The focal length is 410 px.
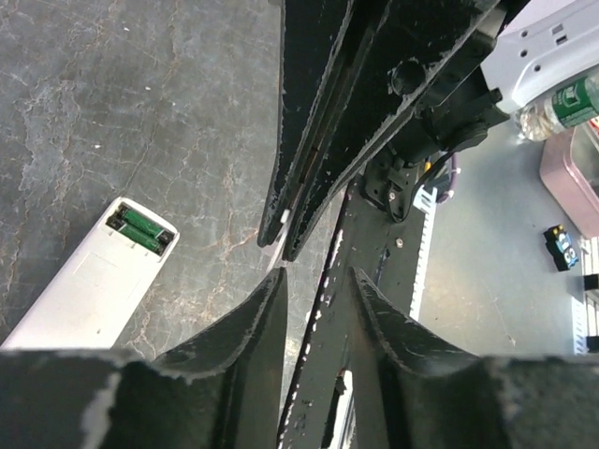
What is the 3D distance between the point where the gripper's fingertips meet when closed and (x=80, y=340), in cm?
19.2

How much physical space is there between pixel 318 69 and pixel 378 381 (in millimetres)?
77

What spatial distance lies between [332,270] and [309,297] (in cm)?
4.0

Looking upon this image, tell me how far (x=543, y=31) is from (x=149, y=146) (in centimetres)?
35.5

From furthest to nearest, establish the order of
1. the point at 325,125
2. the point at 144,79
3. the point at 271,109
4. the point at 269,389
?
1. the point at 271,109
2. the point at 144,79
3. the point at 325,125
4. the point at 269,389

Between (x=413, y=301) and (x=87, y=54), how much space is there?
1.287 feet

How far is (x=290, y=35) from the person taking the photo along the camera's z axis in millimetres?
101

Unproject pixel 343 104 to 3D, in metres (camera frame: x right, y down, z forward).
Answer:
(0.012, -0.032, 0.108)

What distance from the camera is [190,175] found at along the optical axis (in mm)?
354

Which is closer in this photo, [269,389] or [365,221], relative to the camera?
[269,389]

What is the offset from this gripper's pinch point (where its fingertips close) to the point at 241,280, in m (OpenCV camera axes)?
(-0.055, 0.029, 0.203)

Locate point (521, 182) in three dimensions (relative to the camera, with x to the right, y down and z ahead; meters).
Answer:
(0.377, -0.071, 0.665)

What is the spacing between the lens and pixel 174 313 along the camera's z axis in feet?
1.034

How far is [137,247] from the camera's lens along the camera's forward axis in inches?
11.81

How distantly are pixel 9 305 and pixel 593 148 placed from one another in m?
0.964

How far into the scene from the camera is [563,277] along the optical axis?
25.68 inches

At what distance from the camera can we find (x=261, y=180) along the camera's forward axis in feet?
1.289

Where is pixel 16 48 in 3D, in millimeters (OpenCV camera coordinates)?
(-210, -131, 310)

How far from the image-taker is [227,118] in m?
0.392

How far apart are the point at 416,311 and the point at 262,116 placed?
0.271 m

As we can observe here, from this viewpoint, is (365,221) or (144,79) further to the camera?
(365,221)

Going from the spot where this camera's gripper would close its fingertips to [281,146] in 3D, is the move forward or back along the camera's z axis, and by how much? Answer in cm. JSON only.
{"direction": "back", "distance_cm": 2.8}

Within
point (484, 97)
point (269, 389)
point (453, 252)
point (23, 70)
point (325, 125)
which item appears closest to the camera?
point (269, 389)

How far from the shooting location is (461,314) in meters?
0.489

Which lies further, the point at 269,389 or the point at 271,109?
the point at 271,109

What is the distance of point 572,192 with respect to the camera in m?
0.685

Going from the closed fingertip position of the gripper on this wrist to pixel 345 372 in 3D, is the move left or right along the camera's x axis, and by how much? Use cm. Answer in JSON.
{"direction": "right", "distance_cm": 3.8}
